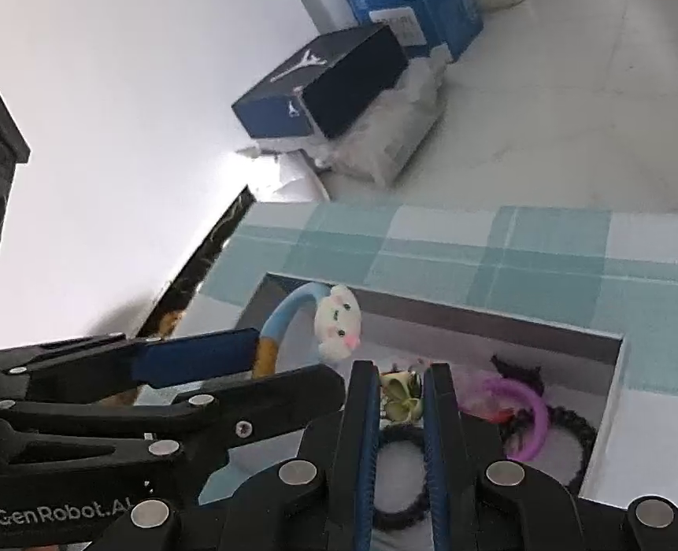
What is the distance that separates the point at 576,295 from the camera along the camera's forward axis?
0.23 m

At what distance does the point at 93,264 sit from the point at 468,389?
0.94 metres

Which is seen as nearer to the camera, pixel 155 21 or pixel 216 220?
pixel 155 21

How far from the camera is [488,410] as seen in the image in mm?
201

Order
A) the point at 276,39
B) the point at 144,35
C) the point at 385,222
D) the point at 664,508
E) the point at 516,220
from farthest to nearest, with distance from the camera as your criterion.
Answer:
the point at 276,39 > the point at 144,35 > the point at 385,222 > the point at 516,220 > the point at 664,508

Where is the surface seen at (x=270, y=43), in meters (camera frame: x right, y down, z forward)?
(-0.189, -0.585, 1.134)

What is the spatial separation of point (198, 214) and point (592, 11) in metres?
1.22

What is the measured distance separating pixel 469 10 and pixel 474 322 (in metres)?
1.34

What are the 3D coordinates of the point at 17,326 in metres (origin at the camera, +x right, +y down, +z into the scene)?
(-0.670, 0.111, 0.843)

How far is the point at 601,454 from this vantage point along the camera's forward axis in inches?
5.38

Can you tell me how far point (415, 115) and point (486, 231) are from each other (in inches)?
31.66

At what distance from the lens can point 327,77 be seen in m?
0.95

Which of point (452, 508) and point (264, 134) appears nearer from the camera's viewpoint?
point (452, 508)

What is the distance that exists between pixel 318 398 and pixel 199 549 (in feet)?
0.27

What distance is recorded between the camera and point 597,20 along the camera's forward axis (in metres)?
1.08

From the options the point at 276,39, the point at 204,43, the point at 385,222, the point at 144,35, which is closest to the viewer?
the point at 385,222

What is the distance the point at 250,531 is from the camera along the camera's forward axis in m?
0.07

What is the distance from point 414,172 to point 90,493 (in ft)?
3.28

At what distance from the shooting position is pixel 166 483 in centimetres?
9.5

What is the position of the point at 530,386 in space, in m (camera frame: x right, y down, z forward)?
(0.083, 0.050, 0.198)

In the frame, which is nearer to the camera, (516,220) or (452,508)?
(452,508)

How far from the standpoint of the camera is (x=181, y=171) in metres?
1.05

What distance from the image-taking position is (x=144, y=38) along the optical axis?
900 millimetres
